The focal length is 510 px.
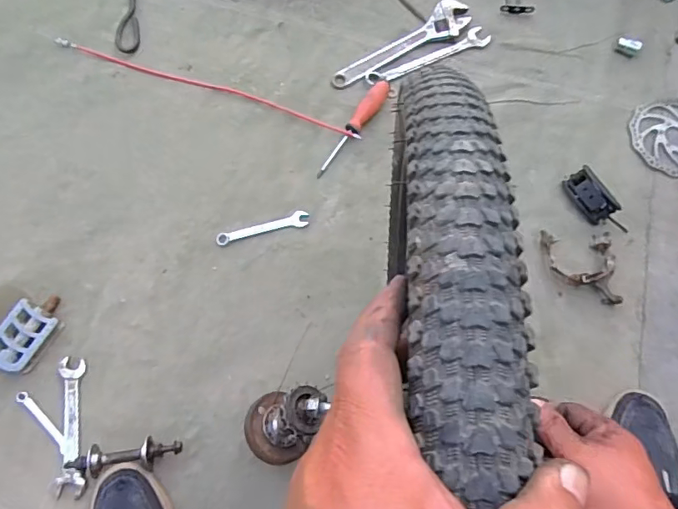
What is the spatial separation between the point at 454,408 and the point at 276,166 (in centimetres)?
67.8

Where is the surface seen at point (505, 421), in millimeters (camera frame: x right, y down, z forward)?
(56, 56, 170)

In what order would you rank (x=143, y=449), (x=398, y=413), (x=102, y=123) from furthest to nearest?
(x=102, y=123) → (x=143, y=449) → (x=398, y=413)

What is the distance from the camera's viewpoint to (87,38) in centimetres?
83.8

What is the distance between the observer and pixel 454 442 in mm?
170

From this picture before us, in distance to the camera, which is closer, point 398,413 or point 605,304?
point 398,413

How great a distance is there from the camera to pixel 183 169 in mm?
786

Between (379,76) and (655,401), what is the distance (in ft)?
2.08

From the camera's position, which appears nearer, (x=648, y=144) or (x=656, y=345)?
(x=656, y=345)

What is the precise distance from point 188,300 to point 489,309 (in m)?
0.61

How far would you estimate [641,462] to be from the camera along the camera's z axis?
0.36 m

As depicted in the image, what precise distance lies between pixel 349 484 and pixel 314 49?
83.7 centimetres

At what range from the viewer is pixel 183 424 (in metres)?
0.68

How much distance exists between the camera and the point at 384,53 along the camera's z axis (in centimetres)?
87.2

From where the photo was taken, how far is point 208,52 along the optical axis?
34.06 inches

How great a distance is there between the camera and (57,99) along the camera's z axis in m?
0.81

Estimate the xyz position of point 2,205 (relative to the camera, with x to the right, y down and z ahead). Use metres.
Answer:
(-0.494, -0.072, 0.742)

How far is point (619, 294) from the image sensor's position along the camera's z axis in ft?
2.46

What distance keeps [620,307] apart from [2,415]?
0.87 metres

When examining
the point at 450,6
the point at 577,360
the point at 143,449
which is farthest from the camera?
the point at 450,6

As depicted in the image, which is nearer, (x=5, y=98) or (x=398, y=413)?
(x=398, y=413)

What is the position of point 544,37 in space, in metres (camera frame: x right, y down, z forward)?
(0.367, -0.387, 0.907)

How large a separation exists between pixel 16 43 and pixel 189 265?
0.47m
